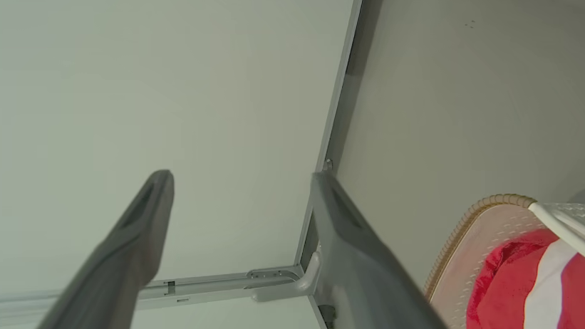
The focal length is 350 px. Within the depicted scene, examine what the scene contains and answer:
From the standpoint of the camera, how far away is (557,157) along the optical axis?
1.625ft

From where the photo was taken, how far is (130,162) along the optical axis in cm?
79.8

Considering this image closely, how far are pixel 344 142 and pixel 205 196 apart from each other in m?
0.403

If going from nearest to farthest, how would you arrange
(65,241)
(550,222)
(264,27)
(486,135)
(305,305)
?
(550,222), (486,135), (264,27), (65,241), (305,305)

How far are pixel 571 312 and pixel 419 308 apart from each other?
0.394 meters

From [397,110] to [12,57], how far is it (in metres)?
0.790

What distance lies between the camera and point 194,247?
1.005 m

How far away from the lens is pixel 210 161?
868 mm

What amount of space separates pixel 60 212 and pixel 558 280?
3.076ft

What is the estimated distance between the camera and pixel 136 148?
0.783m

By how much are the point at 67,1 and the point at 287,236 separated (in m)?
0.839

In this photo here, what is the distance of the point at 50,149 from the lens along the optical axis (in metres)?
0.712

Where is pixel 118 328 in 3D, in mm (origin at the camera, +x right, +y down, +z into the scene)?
(-34, 33, 66)

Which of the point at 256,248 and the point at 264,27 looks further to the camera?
the point at 256,248

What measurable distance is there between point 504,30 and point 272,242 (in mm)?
785

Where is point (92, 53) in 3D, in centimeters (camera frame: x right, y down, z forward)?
(-40.1, -22.5, 64.3)

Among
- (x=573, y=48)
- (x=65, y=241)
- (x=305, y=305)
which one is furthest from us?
(x=305, y=305)

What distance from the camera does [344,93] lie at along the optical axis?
97.1cm

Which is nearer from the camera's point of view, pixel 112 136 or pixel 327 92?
pixel 112 136

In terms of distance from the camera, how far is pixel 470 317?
473 mm

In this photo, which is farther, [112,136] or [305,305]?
[305,305]

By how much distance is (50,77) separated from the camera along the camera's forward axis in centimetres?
63.7

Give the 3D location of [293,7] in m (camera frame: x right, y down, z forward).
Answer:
(0.003, -0.328, 0.731)
